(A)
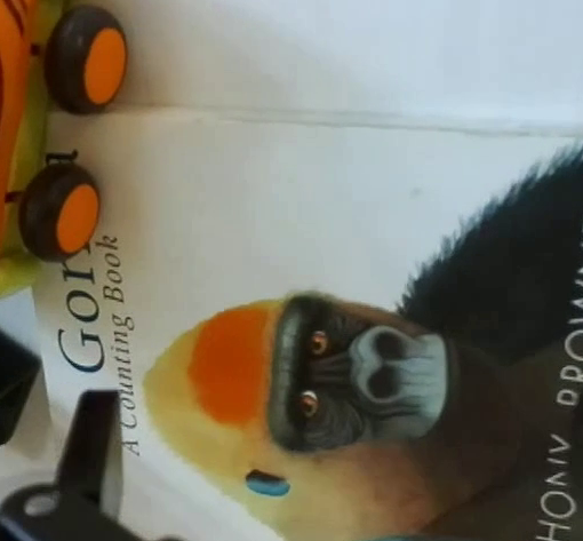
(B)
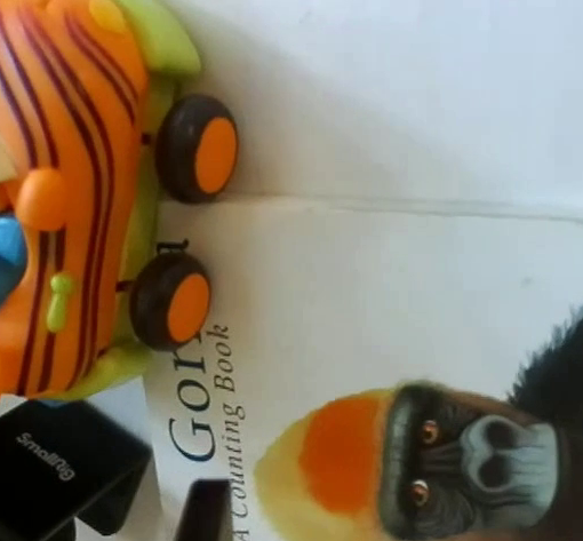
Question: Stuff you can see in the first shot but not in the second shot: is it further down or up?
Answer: Down

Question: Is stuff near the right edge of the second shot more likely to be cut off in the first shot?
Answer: No

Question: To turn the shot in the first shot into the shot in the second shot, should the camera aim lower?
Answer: No

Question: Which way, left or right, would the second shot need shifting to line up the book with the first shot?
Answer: Left

